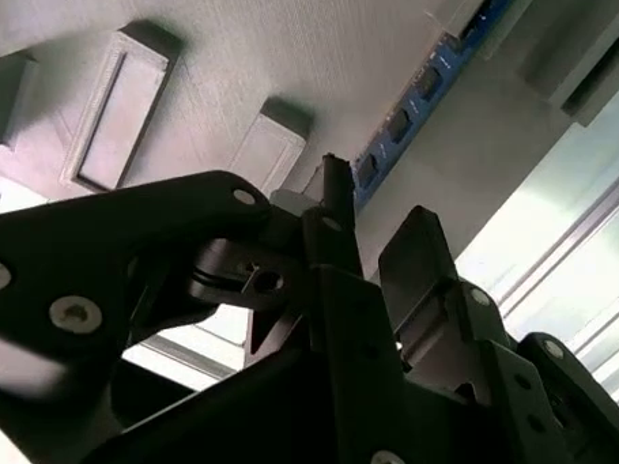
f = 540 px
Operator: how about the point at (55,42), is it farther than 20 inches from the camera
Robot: Nope
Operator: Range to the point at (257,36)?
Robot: Approx. 6.6 inches
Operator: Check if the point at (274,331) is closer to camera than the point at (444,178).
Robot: Yep
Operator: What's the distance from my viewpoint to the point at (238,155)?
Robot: Approx. 7.0 inches
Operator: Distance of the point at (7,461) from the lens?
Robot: Approx. 2.6 inches
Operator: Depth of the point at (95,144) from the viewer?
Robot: Approx. 7.0 inches
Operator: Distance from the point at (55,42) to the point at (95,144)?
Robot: Approx. 1.3 inches
